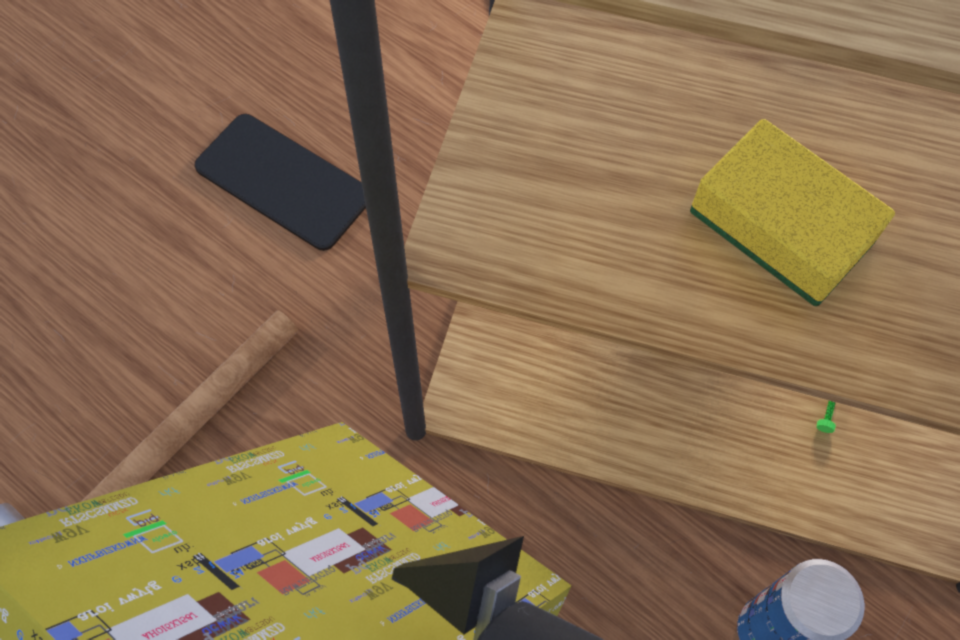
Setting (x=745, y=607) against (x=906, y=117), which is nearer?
(x=906, y=117)

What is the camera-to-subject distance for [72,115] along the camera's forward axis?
39.04 inches

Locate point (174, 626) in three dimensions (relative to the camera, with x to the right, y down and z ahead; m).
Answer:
(-0.113, 0.114, 0.391)

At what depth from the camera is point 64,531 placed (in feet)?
1.37

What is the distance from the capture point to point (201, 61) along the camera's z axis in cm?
101.9

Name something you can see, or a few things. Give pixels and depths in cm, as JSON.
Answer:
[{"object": "can", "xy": [805, 605], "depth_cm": 67.5}, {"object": "sponge", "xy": [790, 211], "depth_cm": 59.2}]

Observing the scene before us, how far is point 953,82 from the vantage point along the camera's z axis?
352mm

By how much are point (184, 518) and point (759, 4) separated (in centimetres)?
30.7

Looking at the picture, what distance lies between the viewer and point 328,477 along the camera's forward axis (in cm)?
52.1

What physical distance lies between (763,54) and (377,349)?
0.40 metres

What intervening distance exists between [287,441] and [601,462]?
366 mm

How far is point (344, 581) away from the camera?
0.45 m

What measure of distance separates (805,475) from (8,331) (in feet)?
2.21

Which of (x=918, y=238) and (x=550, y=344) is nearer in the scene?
(x=918, y=238)

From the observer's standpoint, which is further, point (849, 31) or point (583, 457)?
point (583, 457)

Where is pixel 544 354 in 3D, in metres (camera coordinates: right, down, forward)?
(0.054, 0.029, 0.882)

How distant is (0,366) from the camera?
88.4 cm

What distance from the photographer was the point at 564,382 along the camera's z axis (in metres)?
0.87
